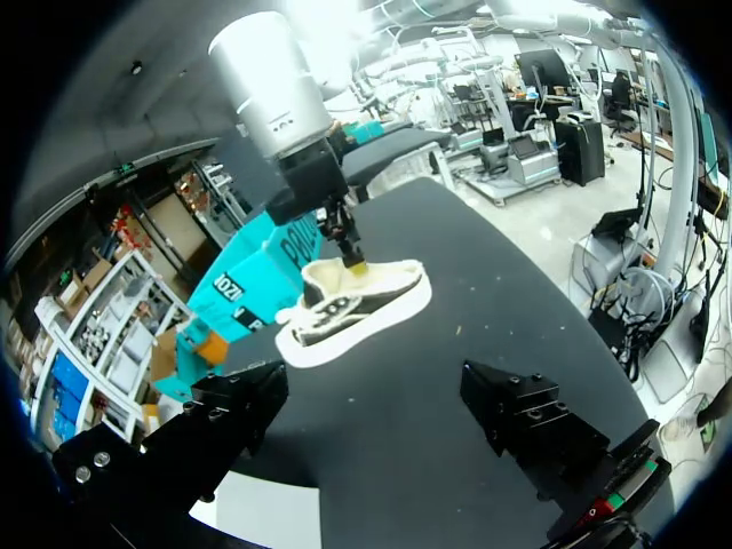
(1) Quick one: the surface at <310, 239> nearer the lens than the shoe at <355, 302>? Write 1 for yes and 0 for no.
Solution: 0
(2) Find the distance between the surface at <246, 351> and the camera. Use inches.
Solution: 18.9 in.
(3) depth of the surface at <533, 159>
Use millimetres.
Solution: 1421 mm.
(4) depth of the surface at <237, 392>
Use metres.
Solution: 0.064 m.
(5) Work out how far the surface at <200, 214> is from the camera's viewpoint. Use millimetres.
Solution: 2858 mm.
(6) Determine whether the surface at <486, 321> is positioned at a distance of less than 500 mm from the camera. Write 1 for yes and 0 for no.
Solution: 1
